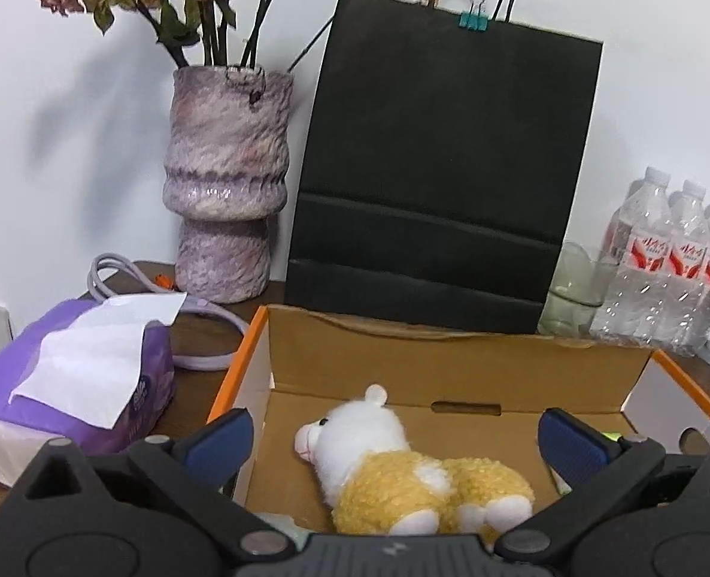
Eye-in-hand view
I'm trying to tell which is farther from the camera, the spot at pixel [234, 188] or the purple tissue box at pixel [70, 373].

the spot at pixel [234, 188]

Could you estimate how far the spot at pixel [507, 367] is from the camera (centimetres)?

32.9 cm

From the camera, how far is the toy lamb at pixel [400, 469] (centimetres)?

19.8 cm

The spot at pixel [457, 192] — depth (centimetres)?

39.8 cm

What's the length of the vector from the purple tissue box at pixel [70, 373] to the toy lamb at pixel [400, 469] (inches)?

7.1 in

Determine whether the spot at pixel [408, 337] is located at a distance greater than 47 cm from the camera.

nope

